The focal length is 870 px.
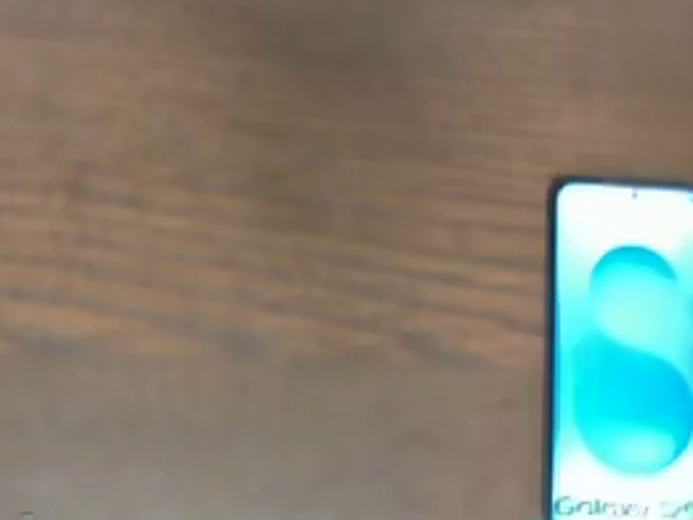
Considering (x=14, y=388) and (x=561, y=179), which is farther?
(x=561, y=179)

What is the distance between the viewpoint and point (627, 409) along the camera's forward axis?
38.4cm

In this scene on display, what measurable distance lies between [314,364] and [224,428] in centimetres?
4.8

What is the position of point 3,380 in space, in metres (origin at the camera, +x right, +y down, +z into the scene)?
(-0.145, 0.051, 0.350)

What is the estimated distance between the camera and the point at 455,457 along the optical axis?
1.234 ft

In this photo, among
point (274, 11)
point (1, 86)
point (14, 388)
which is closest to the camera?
point (14, 388)

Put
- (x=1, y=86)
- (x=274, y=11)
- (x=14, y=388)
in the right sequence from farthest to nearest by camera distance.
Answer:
(x=274, y=11) → (x=1, y=86) → (x=14, y=388)

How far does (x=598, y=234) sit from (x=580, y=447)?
95 millimetres

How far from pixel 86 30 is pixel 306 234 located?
0.445 feet

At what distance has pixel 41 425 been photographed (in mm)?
349

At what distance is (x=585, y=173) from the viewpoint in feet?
1.352

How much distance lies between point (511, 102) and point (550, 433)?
0.152m

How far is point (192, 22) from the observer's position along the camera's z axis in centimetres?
39.5

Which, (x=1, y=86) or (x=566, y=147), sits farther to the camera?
(x=566, y=147)

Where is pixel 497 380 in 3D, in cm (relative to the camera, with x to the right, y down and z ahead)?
(6.6, 5.4, 38.6)

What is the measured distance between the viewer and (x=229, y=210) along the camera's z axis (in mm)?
381

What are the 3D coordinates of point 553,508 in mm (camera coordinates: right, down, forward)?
(88, 107, 373)

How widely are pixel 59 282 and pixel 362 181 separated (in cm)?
14.1

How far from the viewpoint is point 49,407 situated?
0.351 meters

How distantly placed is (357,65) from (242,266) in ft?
0.355

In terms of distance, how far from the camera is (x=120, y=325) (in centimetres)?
36.3

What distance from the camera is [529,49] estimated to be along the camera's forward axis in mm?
420

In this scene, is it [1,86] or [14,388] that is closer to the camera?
[14,388]
